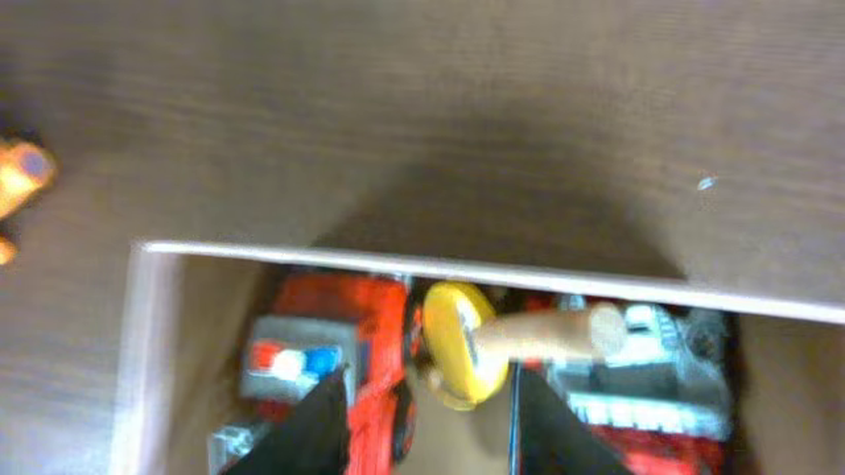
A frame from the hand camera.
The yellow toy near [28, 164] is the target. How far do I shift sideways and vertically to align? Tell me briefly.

That's 8.8 in left and 0.3 in up.

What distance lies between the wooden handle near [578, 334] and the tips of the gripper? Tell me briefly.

That's about 2.0 in.

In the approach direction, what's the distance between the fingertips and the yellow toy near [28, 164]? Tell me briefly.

6.4 in more.

